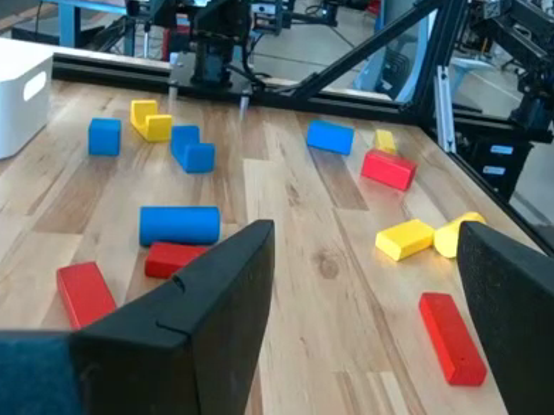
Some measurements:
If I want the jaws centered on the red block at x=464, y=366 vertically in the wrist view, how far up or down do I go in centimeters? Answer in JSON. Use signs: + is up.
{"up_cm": -17.6}
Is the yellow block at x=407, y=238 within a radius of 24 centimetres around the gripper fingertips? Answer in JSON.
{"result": false}
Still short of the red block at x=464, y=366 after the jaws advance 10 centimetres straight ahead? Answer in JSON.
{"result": true}
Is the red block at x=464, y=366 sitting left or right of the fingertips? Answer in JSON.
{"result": "right"}
